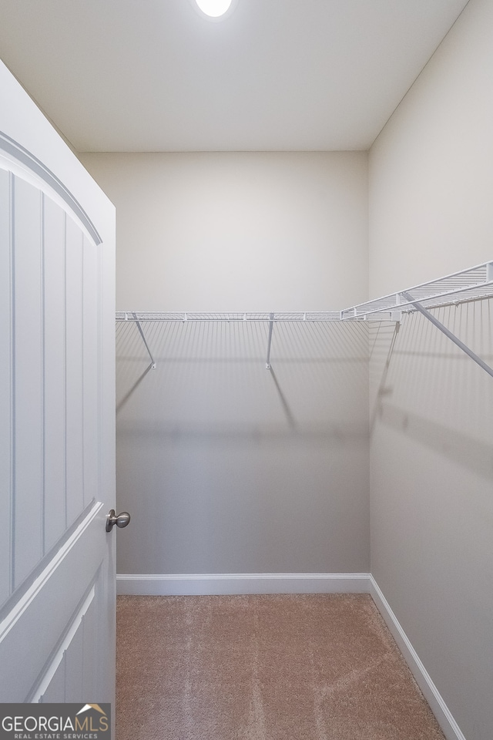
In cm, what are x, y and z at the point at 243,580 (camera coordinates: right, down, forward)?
(-2, 123, 218)

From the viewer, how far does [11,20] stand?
1295 mm

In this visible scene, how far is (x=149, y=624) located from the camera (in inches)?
76.1

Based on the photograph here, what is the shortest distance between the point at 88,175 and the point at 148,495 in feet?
5.64

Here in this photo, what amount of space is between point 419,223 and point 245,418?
133 cm

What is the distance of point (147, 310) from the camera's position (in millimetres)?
2191

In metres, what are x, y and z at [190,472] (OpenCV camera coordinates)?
(-0.33, 0.60, 2.19)

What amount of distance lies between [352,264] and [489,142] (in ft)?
3.36

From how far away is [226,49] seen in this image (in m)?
1.43

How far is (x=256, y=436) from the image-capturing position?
7.21 feet

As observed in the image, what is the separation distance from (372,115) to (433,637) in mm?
2357

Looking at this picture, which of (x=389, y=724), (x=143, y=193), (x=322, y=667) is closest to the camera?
(x=389, y=724)

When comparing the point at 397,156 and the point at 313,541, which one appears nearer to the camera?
the point at 397,156

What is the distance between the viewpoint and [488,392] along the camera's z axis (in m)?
1.18

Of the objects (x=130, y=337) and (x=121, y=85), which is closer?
(x=121, y=85)

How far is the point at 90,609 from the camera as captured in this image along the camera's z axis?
3.30 feet

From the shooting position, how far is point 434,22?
4.33 ft

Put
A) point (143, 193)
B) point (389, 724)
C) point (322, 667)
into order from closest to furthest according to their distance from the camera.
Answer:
point (389, 724)
point (322, 667)
point (143, 193)

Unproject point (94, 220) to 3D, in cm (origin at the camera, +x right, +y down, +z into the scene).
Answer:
(-43, -42, 105)

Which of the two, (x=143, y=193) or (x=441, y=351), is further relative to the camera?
(x=143, y=193)

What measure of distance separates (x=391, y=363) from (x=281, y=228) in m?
0.99

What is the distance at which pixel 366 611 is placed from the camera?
2.03m

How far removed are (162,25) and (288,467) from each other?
2075mm
